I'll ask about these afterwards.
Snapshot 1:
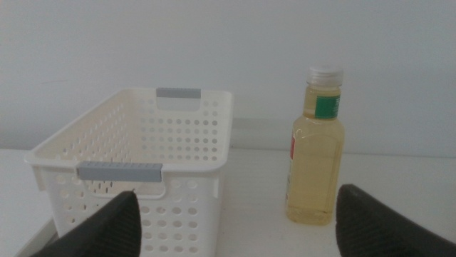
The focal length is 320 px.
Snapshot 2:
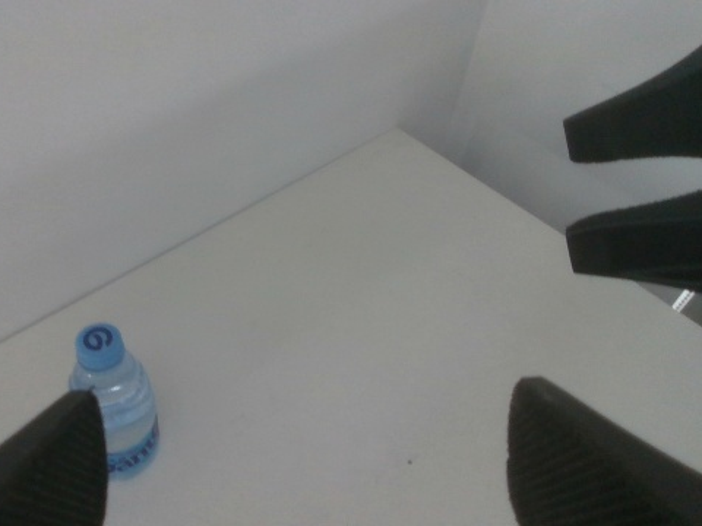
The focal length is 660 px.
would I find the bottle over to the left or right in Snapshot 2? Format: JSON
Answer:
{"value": "left"}
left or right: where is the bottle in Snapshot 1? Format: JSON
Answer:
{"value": "right"}
